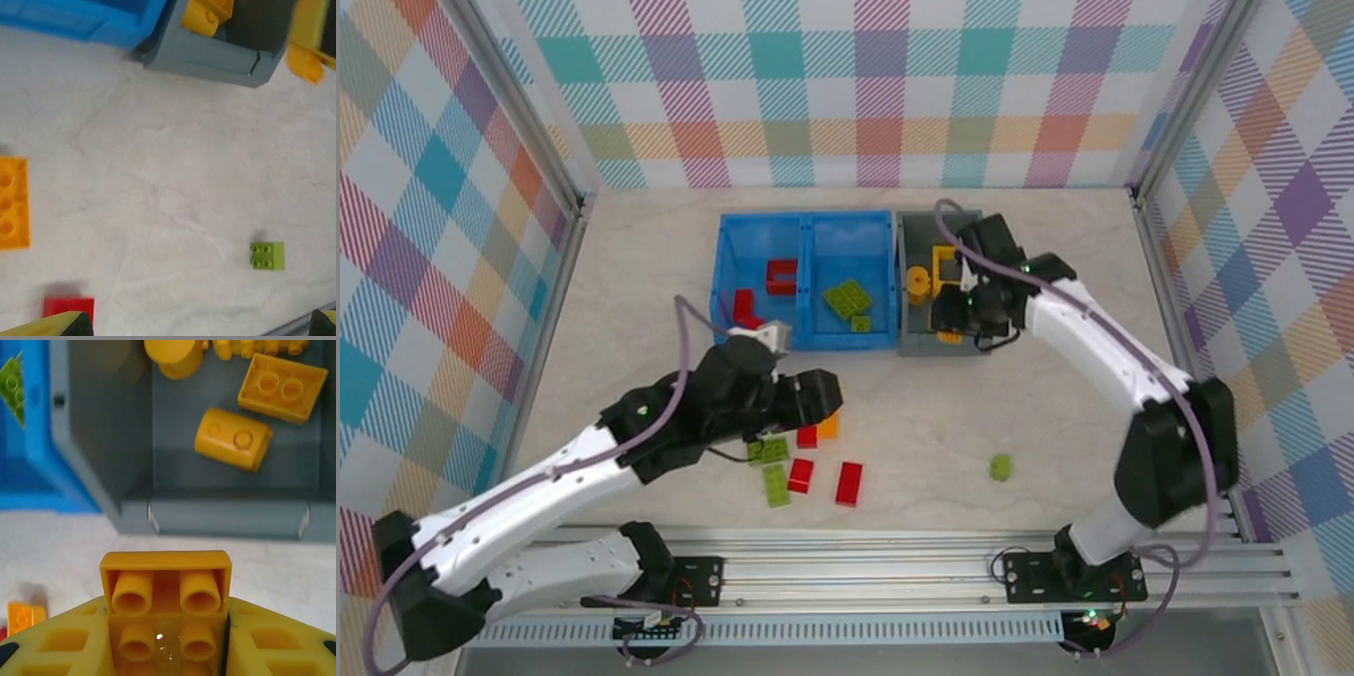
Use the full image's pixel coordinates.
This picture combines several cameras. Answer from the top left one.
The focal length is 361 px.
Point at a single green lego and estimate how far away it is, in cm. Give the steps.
Pixel: (267, 255)
Opposite edges: (251, 255), (284, 255)
Span in the image = 284 - 251 = 33 px
Actual span ≈ 3.8 cm
Distance from the camera = focal length * actual span / span in the image = 361 * 3.8 / 33 = 41.6 cm
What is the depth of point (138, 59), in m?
0.350
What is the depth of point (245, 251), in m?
0.413
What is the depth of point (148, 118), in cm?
34.9
